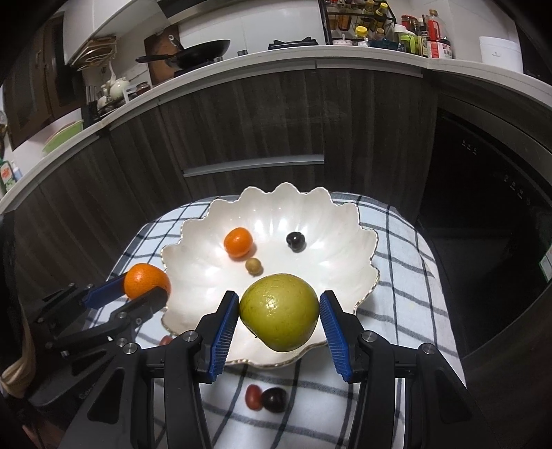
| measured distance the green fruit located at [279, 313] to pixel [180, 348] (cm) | 5.2 |
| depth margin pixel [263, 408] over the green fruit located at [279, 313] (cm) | 6.6 |
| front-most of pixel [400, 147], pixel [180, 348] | pixel [180, 348] |
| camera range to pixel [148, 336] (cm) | 24.1 |
